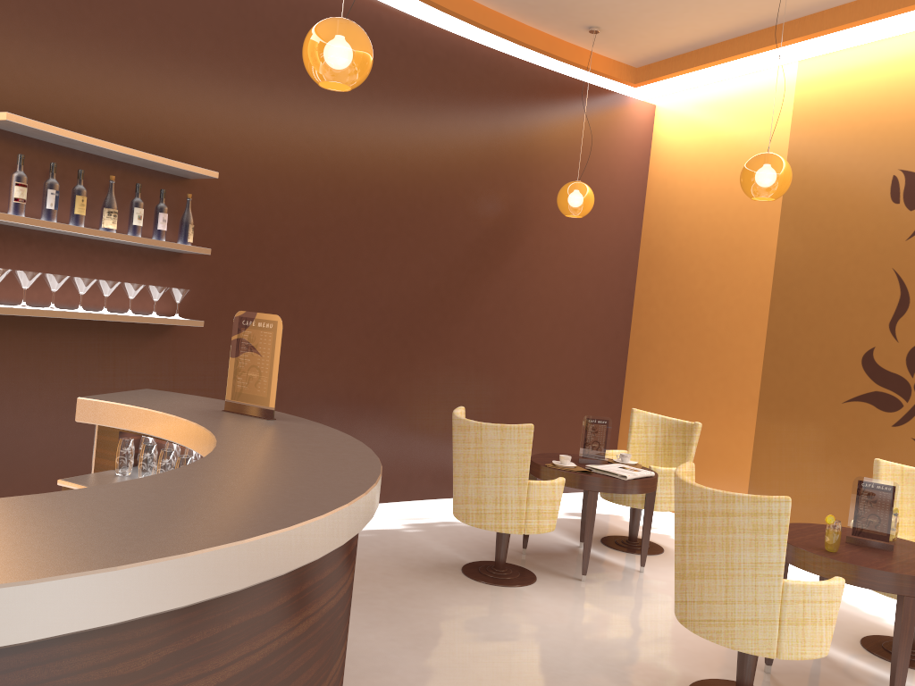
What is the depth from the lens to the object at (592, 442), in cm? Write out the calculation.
Edges: (592, 416), (585, 463)
Physical size parallel to the image plane ≈ 32.9 cm
Size in pixels = √((592 − 585)² + (463 − 416)²) = 48 px
Focal length ≈ 790 px
Distance from the camera = focal length × physical size ÷ size in pixels = 790 × 32.9 ÷ 48 = 541.5 cm
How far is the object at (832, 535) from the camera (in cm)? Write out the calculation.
Edges: (833, 515), (832, 552)
Physical size parallel to the image plane ≈ 17.1 cm
Size in pixels = √((833 − 832)² + (552 − 515)²) = 37 px
Distance from the camera = focal length × physical size ÷ size in pixels = 790 × 17.1 ÷ 37 = 365.1 cm
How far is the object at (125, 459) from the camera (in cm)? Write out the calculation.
Edges: (125, 437), (123, 476)
Physical size parallel to the image plane ≈ 15.4 cm
Size in pixels = √((125 − 123)² + (476 − 437)²) = 39 px
Distance from the camera = focal length × physical size ÷ size in pixels = 790 × 15.4 ÷ 39 = 311.9 cm
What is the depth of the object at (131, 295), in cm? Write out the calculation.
Edges: (134, 284), (130, 315)
Physical size parallel to the image plane ≈ 17.4 cm
Size in pixels = √((134 − 130)² + (315 − 284)²) = 31 px
Distance from the camera = focal length × physical size ÷ size in pixels = 790 × 17.4 ÷ 31 = 443.4 cm
